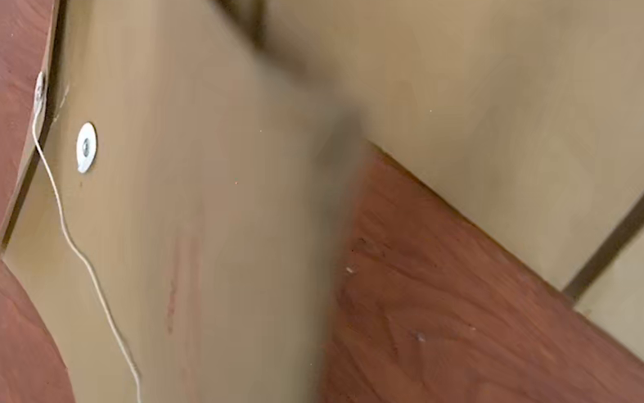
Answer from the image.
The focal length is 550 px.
Please tell me the depth of point column 308, row 21 as seen from the camera.
A. 10 centimeters
B. 93 centimeters
C. 45 centimeters
D. 22 centimeters
D. 22 centimeters
Give me the range from the camera to point column 541, row 49.
A. 18 centimeters
B. 10 centimeters
A. 18 centimeters
Can you tell how far point column 482, row 267 is from the camera?
A. 35 centimeters
B. 20 centimeters
B. 20 centimeters
From the camera, how far is point column 379, row 65?
A. 20 centimeters
B. 43 centimeters
A. 20 centimeters
